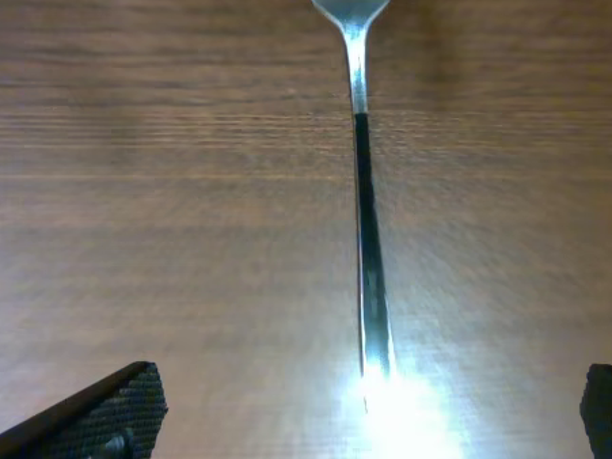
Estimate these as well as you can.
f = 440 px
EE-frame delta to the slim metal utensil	left 0.3 centimetres, up 7.6 centimetres, forward 6.2 centimetres
